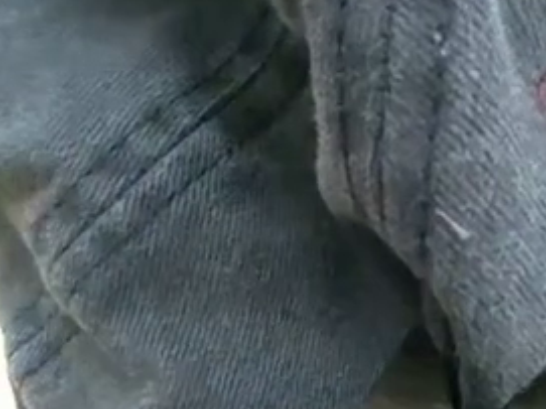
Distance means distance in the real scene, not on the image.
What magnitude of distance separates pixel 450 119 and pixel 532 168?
0.01 meters

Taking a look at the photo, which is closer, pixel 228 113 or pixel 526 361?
pixel 526 361

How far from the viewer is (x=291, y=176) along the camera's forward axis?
0.11m

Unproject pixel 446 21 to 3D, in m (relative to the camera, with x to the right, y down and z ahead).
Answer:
(0.020, -0.021, 0.073)

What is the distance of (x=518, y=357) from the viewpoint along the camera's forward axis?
73mm

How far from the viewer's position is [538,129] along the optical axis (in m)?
0.07

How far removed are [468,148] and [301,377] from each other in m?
0.05

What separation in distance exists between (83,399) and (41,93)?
0.178 ft

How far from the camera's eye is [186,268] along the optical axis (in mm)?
111

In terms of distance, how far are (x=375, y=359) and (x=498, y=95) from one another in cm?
4.8

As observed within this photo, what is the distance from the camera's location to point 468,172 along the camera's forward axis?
0.07 metres

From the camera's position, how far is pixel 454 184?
2.88 inches

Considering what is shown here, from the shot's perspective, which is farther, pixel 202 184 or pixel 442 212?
pixel 202 184

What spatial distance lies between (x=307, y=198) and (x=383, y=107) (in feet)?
0.12

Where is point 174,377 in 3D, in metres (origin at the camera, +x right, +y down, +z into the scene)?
(-0.015, 0.028, 0.109)

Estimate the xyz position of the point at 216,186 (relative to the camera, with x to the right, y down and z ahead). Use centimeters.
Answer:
(-0.9, -0.3, 11.1)

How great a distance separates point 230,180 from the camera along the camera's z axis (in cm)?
11.1

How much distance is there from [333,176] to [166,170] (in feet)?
0.12

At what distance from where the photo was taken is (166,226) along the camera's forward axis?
111 mm

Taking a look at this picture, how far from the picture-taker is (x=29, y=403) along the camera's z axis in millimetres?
129

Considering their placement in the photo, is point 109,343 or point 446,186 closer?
point 446,186
